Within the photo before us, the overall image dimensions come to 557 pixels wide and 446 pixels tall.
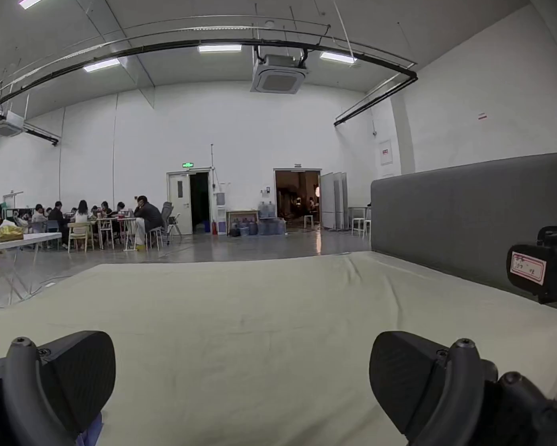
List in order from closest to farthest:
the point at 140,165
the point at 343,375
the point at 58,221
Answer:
the point at 343,375 < the point at 58,221 < the point at 140,165

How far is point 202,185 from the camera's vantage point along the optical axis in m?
6.902

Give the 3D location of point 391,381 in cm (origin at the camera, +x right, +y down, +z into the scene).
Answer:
(9.3, 12.0, 13.6)

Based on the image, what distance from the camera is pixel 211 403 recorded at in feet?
1.077

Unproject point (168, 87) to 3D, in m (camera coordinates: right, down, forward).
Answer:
(-3.420, -4.522, 5.957)

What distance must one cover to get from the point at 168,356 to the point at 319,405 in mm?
374

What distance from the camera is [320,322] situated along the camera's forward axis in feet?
2.228

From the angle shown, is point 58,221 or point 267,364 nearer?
point 267,364

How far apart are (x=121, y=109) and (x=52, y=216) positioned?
12.950 feet

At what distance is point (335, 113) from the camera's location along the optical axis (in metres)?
6.693

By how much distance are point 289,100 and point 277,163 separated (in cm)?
212.3

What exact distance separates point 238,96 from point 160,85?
261.1 centimetres

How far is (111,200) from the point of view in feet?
18.132

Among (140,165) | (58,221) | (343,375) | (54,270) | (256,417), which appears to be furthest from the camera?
(140,165)

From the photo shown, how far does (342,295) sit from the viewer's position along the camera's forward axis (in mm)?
882

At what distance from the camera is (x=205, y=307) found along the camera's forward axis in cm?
76.8

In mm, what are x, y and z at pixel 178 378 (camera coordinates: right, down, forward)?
(-204, 343, 386)

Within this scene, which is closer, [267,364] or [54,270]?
[267,364]

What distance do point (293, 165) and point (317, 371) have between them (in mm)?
6692

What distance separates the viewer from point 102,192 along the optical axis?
17.519 feet

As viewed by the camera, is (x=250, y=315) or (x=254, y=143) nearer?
(x=250, y=315)

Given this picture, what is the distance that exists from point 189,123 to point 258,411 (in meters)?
7.366

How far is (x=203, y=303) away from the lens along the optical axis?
2.640 ft
